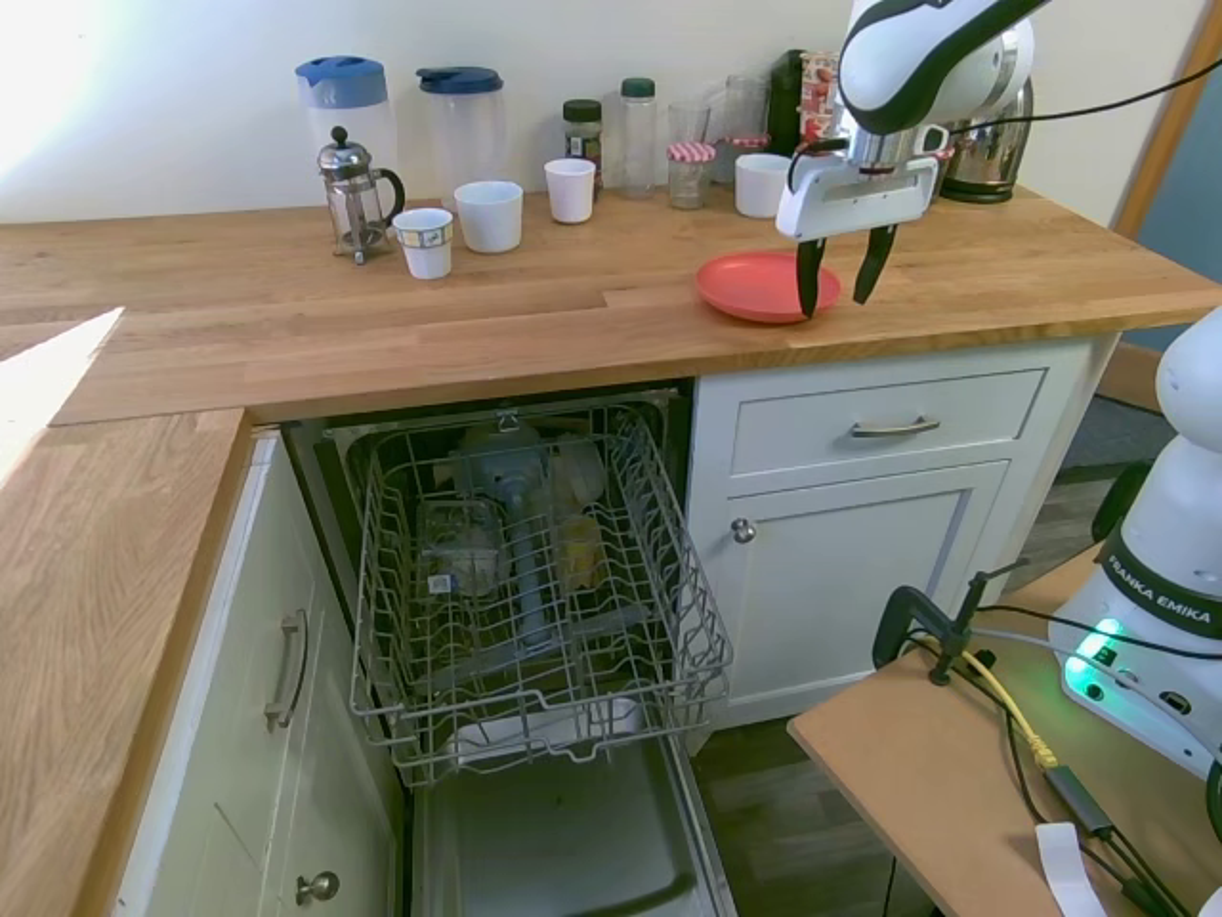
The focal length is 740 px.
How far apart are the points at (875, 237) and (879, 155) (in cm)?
12.7
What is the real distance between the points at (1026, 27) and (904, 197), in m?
0.207
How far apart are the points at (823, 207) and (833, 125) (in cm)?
8.0
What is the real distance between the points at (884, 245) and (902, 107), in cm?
26.6
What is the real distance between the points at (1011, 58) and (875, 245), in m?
0.251
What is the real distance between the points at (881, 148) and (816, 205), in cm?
7.9
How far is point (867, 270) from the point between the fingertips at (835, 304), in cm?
5.4
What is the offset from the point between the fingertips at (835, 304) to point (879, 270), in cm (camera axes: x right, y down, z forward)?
4.8, -3.8, -1.2
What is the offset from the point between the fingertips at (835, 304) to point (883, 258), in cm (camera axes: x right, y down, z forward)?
5.0, -4.9, -2.0
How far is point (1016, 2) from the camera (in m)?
0.510
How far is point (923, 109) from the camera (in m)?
0.599
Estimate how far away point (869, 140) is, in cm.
72.6
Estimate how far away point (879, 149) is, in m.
0.730
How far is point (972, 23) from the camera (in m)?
0.532
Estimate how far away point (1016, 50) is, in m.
0.615
